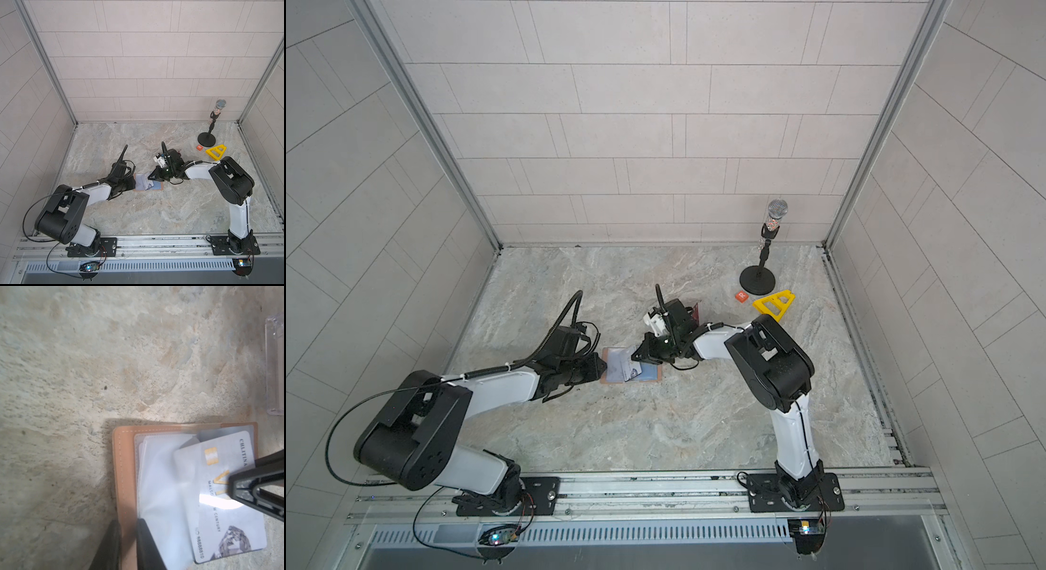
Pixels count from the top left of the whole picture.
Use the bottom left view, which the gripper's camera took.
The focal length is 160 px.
what sideways move puts the gripper in line with the whitish-blue credit card at (229, 527), in metres? No need to be exact. Count right as positive.

0.08

From the tips of the fingers, how far forward along the approach axis is the whitish-blue credit card at (229, 527), in metres? No need to be exact.

0.02

